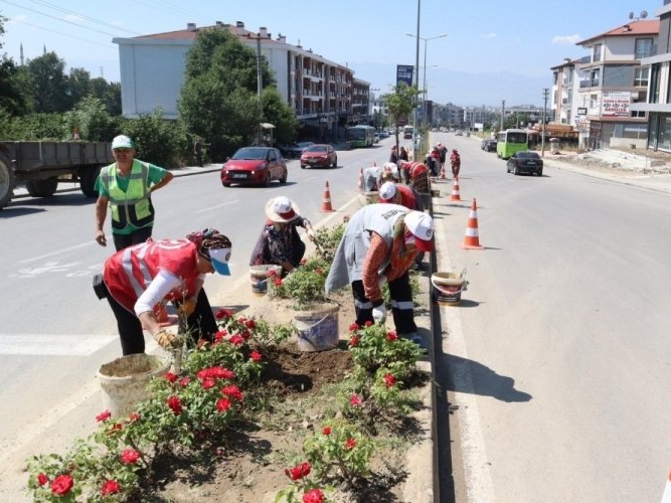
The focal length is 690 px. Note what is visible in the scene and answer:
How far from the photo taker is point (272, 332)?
5.15m

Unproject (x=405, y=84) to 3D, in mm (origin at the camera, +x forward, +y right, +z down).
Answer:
(35977, 3666, -8722)

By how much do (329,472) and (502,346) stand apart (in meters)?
3.67

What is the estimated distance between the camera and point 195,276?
4.19m

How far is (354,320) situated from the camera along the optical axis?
668cm

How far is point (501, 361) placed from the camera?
6.26 meters

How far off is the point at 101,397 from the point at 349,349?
1.90 metres

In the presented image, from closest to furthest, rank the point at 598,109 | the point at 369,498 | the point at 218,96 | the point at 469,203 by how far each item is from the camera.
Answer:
the point at 369,498 < the point at 469,203 < the point at 218,96 < the point at 598,109

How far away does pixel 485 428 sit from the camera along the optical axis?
4842 mm

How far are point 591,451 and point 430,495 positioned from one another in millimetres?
1644

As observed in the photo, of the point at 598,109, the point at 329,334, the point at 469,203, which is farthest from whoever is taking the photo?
the point at 598,109

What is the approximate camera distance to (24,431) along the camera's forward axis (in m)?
4.57

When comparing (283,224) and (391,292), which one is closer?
(391,292)

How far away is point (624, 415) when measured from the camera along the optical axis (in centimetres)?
506

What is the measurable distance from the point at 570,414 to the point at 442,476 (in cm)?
142

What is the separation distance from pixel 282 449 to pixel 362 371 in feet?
2.84

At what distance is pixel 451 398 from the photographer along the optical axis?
211 inches

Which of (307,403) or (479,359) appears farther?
(479,359)

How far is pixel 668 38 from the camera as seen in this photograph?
49208 millimetres

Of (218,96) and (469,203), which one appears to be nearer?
(469,203)

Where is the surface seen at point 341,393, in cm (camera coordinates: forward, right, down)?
(423, 4, 87)

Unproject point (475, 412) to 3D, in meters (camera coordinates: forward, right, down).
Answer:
(5.11, 1.03, 1.19)

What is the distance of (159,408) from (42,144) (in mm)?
15985
